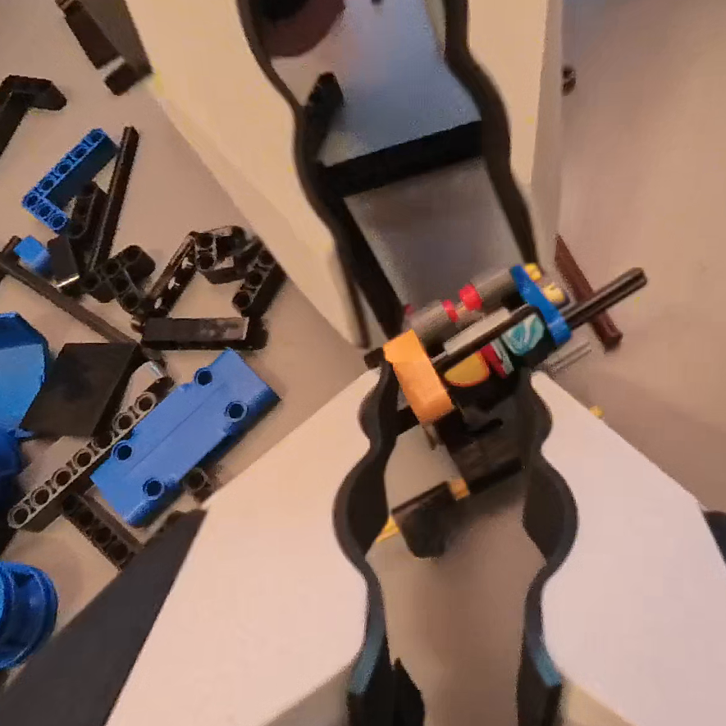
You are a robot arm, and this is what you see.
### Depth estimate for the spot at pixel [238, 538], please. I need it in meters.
0.089 meters

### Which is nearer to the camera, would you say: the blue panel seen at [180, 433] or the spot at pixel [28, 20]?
the blue panel seen at [180, 433]

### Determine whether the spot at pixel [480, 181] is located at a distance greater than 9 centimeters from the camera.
yes

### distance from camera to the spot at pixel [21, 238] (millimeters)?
267 millimeters

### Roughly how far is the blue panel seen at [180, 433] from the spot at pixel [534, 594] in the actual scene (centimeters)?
14.8 centimeters

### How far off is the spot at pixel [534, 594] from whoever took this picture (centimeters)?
7.5 centimeters

